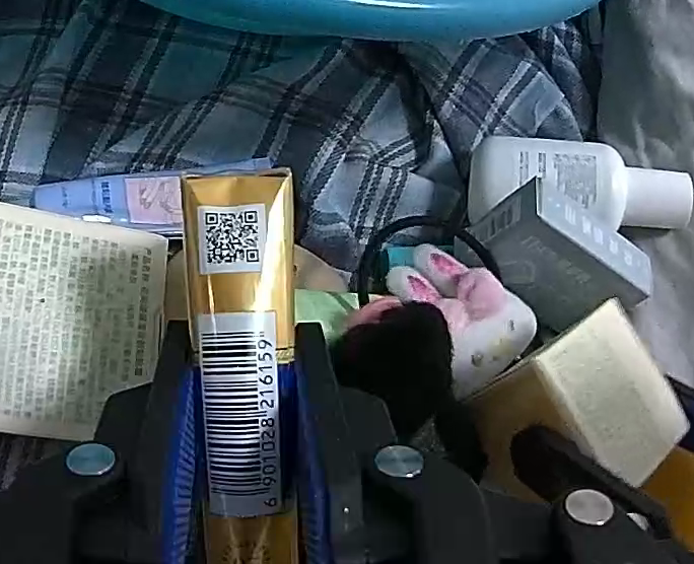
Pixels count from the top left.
range to the surface at (356, 360) ... 17.2cm.
estimated depth of the surface at (409, 538) ... 7.5cm.
depth to the surface at (261, 365) ... 10.4cm.
more remote of the surface at (235, 305) and the surface at (162, 249) ... The surface at (162, 249).
the surface at (509, 1) depth value ... 17.0cm.
